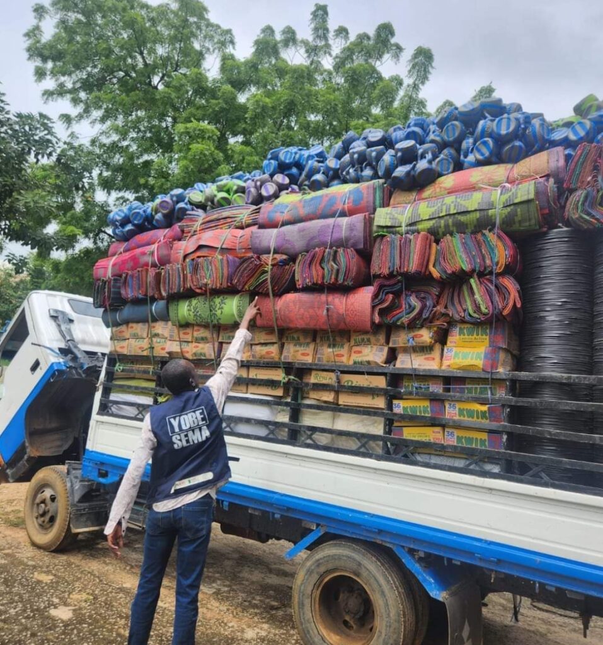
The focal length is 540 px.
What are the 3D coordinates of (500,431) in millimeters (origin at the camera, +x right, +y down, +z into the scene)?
(1013, 553, 2766)

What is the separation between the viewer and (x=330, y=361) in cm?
356

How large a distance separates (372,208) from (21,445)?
4.40 m

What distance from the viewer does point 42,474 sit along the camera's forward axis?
5.36m

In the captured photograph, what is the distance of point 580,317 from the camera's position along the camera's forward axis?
286 cm

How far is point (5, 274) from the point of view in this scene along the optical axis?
22547 mm

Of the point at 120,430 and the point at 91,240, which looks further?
the point at 91,240

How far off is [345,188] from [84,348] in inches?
140

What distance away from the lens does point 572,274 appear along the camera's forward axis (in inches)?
113

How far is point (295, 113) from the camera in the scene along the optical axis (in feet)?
36.1

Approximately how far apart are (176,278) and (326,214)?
4.38 ft

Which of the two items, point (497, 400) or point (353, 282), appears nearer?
point (497, 400)

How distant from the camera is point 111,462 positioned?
4.60 metres

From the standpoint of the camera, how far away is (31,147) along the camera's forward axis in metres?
4.95

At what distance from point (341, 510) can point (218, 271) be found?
73.7 inches

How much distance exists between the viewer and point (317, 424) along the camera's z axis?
3535mm

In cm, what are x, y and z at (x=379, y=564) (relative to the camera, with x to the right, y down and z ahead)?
(43, 135, 302)

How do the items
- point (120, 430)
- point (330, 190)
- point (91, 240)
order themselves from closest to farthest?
point (330, 190) < point (120, 430) < point (91, 240)

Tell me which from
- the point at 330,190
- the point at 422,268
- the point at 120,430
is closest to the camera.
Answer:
the point at 422,268

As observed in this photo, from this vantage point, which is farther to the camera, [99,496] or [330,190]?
[99,496]

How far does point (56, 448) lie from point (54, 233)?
2307 millimetres

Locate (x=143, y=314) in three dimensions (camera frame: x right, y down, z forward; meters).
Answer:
(-1.36, -0.07, 4.68)

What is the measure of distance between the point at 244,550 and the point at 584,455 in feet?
12.9
